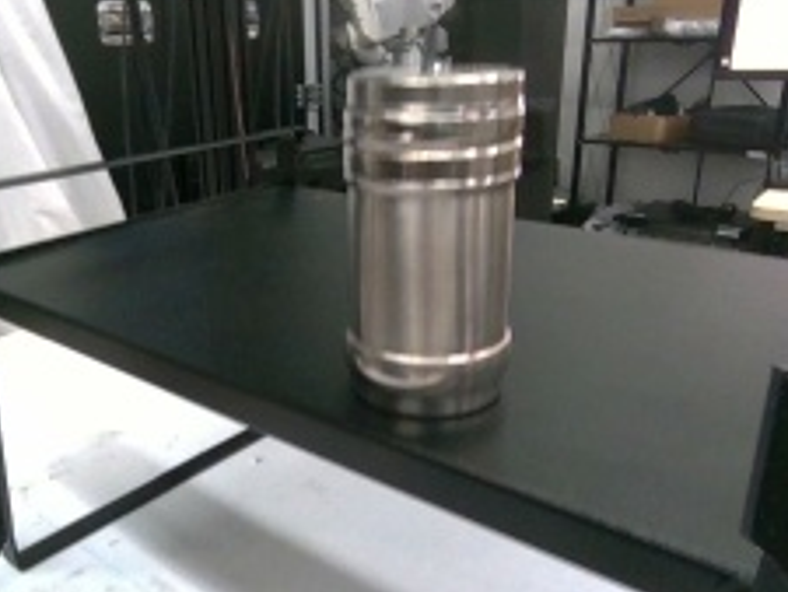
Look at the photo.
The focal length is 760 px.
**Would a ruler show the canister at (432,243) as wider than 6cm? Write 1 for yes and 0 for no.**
0

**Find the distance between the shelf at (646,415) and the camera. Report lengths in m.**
About 0.183m

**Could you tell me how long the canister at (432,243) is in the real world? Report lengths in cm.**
About 7.8cm

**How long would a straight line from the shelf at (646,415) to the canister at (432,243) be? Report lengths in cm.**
About 6.9cm

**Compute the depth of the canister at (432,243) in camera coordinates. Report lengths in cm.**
About 16.8cm

